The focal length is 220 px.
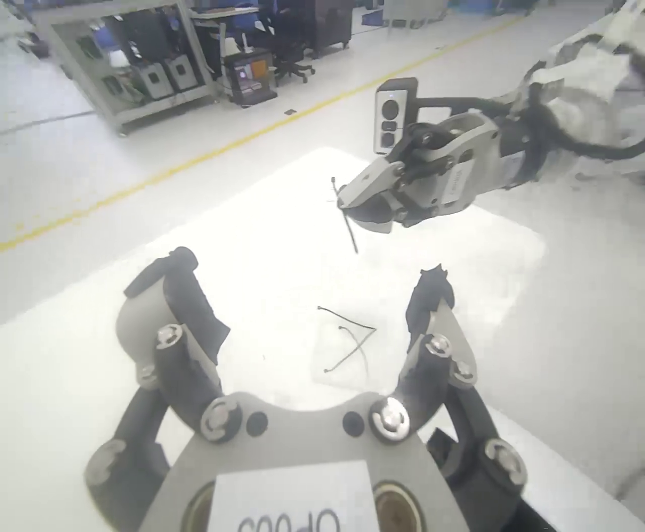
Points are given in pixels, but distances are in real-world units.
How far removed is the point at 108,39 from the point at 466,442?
379.6 centimetres

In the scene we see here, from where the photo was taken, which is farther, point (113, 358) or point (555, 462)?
point (113, 358)

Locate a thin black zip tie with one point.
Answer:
[352,238]

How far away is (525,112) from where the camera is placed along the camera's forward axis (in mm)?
166

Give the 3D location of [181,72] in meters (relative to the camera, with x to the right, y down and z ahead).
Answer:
(-1.407, -2.086, 2.449)

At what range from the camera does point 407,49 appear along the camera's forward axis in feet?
10.391

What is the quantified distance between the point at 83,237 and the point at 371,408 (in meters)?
2.259

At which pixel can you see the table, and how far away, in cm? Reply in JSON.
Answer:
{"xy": [241, 272], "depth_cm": 42.8}

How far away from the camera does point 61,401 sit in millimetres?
318

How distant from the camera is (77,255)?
4.952 feet

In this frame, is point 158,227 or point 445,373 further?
point 158,227

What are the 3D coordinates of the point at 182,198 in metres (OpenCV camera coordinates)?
(-1.006, -0.515, 1.764)

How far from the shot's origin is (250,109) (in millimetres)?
2552

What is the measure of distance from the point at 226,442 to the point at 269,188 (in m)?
0.573

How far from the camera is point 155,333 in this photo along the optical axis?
0.255ft

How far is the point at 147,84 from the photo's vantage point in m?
2.340

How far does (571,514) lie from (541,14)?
5.937 metres

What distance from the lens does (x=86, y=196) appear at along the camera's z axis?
1.869m

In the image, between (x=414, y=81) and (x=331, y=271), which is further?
(x=331, y=271)
